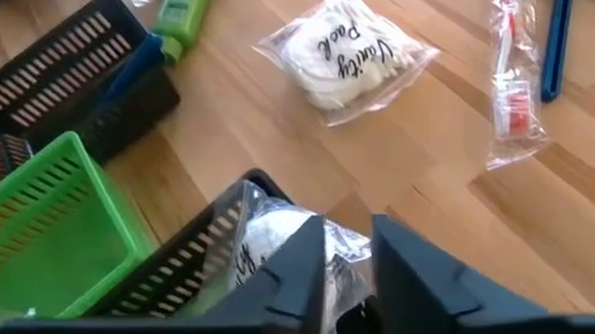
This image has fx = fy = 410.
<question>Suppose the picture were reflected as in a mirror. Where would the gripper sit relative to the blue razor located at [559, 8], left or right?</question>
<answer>Right.</answer>
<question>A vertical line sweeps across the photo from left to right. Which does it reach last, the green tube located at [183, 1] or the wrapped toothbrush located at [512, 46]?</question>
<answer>The wrapped toothbrush.</answer>
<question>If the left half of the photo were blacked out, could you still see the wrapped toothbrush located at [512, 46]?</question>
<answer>Yes.</answer>
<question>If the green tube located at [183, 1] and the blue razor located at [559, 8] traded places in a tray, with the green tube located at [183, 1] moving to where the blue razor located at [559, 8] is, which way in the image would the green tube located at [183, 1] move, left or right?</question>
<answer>Right.</answer>
